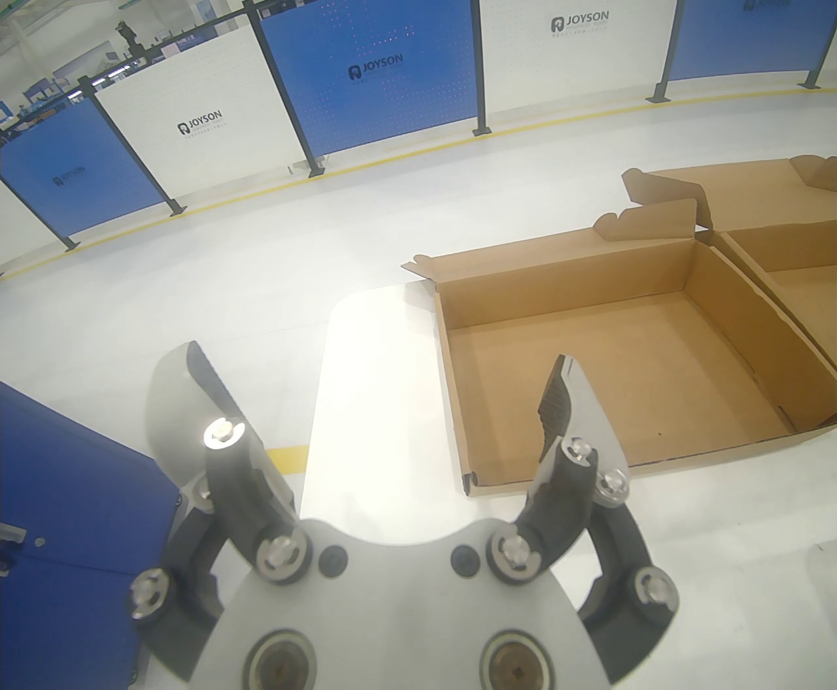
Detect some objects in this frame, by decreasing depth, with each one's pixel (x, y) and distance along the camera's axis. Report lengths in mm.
1. white barrier panel: [211, 113], 2464 mm
2. blue barrier panel: [354, 72], 2295 mm
3. white barrier panel: [535, 51], 2226 mm
4. open cardboard box: [682, 353], 327 mm

